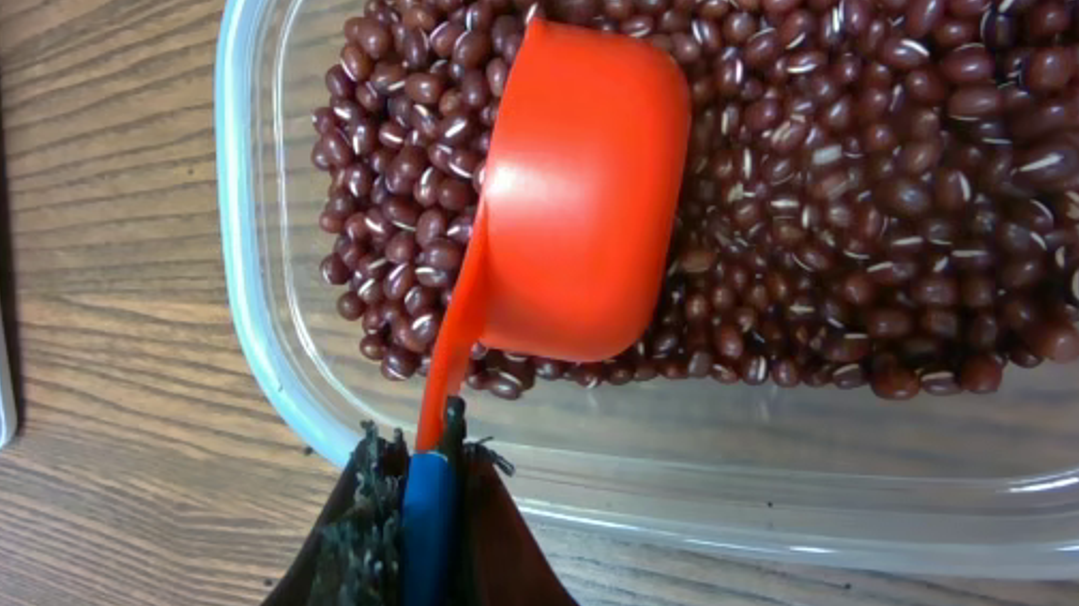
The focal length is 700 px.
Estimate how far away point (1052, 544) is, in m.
0.143
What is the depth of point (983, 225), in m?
0.117
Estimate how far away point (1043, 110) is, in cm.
10.8
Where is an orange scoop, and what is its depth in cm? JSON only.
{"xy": [564, 266], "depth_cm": 10.7}
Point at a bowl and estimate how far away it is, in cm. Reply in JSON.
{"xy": [958, 485], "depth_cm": 14.9}
